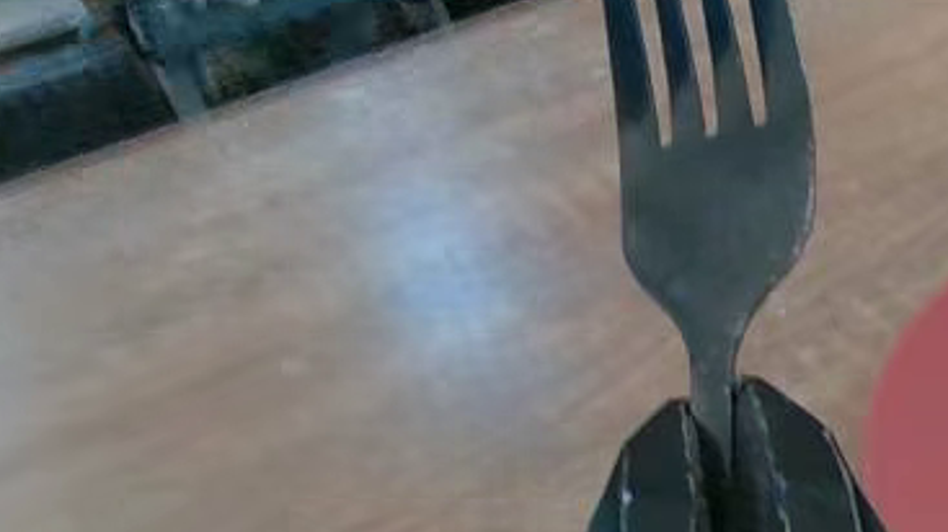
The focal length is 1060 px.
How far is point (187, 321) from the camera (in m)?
0.399
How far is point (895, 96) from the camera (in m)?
0.438
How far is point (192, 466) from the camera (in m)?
0.327
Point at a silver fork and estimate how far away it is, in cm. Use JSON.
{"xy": [719, 202], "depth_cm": 12.4}
